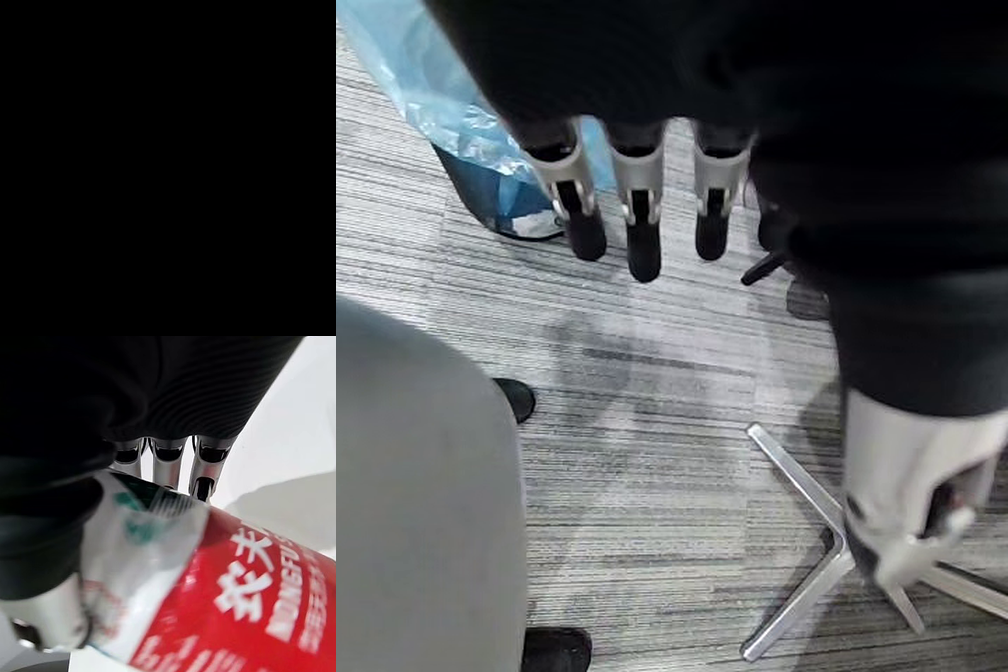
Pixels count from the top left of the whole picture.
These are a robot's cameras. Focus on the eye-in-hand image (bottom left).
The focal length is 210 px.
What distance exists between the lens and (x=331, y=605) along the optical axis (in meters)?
0.078

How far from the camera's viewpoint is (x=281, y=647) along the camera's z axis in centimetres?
7.2

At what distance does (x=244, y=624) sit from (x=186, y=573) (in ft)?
0.081

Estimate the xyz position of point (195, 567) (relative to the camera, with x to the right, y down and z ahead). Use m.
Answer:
(0.010, 0.022, 0.075)

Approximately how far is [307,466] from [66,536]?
258mm

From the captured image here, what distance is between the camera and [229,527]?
0.088 meters

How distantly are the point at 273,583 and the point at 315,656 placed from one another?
26 mm

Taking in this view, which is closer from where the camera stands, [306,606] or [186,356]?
[186,356]

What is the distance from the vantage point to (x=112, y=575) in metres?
0.070

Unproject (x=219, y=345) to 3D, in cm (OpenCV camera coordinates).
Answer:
(1.1, -3.4, 4.8)

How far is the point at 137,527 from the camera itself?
0.076 meters

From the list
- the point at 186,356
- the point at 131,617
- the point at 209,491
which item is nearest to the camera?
the point at 186,356

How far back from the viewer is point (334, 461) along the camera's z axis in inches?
8.84

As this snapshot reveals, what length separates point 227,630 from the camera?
0.231ft

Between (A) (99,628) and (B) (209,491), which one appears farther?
(B) (209,491)

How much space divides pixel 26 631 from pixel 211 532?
0.070 metres

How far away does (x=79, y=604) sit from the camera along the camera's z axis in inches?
2.60
